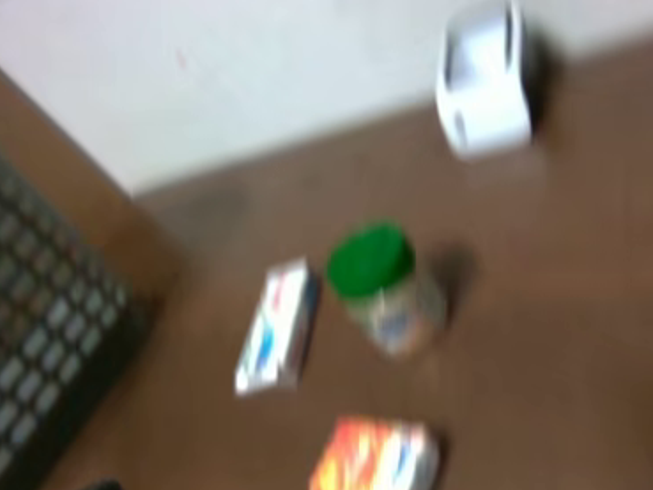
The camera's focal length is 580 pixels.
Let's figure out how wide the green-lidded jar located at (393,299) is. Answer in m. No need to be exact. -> 0.06 metres
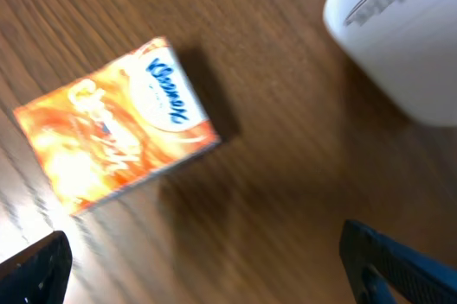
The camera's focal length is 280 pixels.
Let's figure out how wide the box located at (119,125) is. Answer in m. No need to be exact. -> 0.07 metres
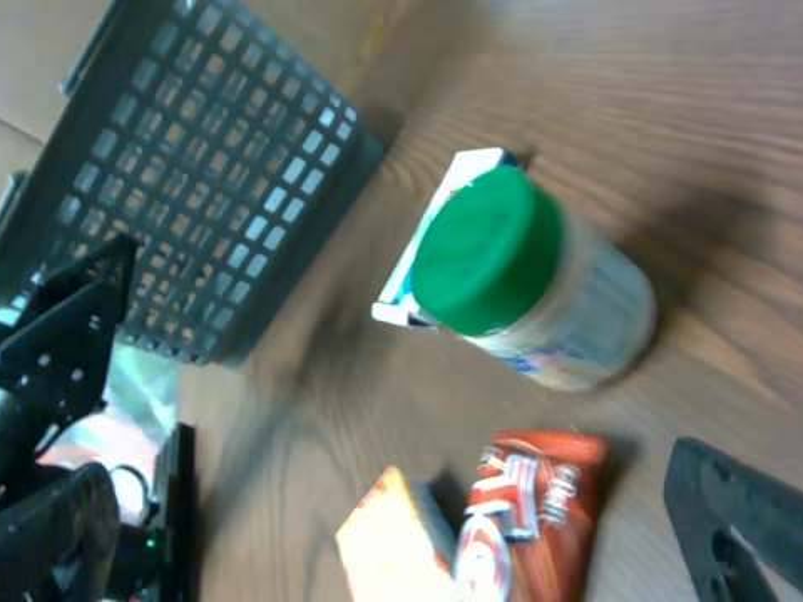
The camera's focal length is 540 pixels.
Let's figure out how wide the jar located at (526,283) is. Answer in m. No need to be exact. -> 0.06 metres
